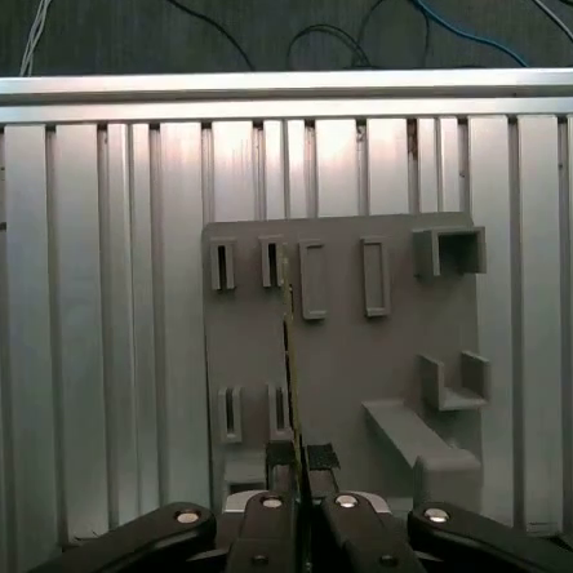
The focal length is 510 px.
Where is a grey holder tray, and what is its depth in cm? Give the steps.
Pixel: (341, 367)
Edges: (208, 368), (486, 360)
Size in the image = √((486 − 208)² + (368 − 360)²) = 278 px
Actual size ≈ 20.0 cm
Distance from the camera = focal length × actual size ÷ size in the image = 510 × 20.0 ÷ 278 = 36.7 cm
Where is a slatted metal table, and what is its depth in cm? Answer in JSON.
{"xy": [88, 340], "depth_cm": 39.0}
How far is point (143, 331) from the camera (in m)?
0.391
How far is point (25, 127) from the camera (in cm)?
38.9
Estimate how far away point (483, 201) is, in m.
0.396
